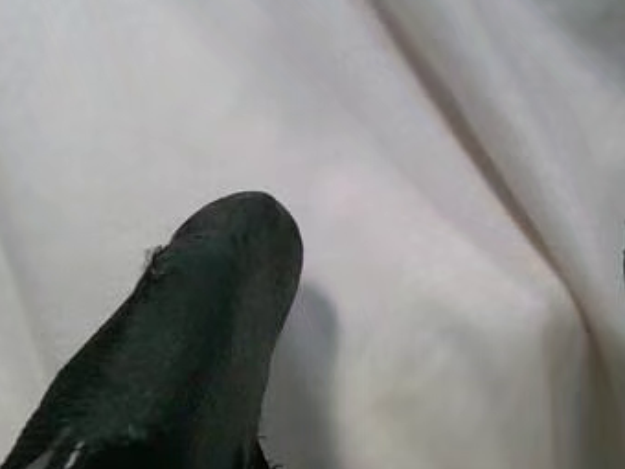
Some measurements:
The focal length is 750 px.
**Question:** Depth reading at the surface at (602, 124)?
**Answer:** 5.2 inches

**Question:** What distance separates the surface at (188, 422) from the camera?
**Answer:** 2.6 inches

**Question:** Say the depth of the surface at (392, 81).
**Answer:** 5.3 inches

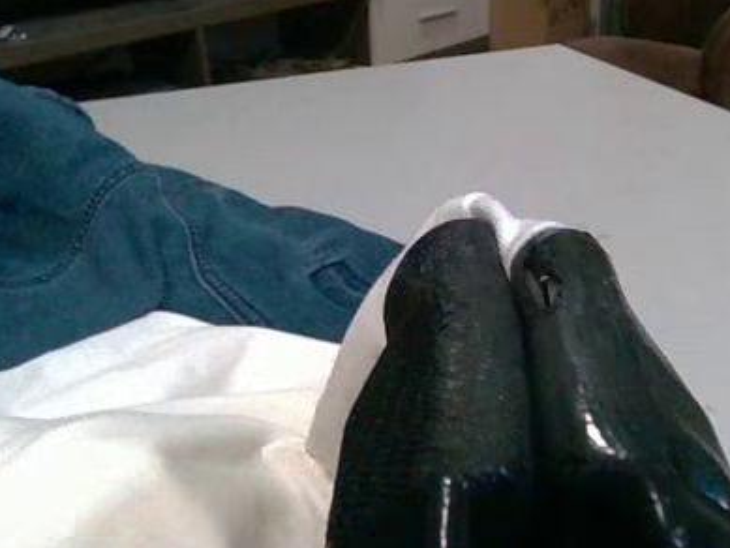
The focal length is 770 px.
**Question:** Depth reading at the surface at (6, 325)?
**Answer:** 12.2 inches

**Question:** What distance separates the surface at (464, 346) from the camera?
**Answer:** 2.6 inches

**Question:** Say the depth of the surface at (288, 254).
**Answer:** 13.5 inches

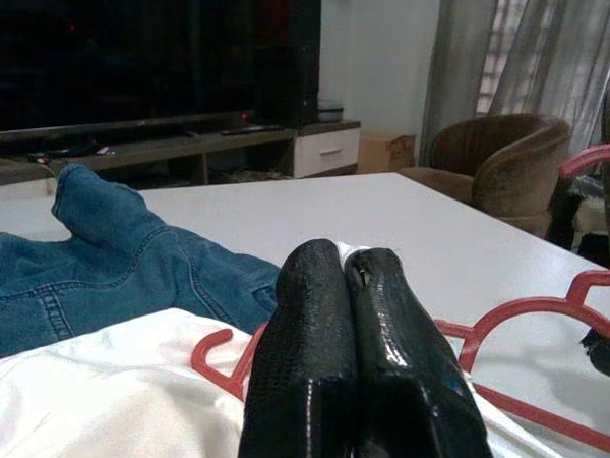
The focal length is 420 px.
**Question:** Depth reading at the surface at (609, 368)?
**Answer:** 7.8 inches

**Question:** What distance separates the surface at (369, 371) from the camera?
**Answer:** 2.4 inches

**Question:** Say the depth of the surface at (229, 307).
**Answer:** 12.3 inches

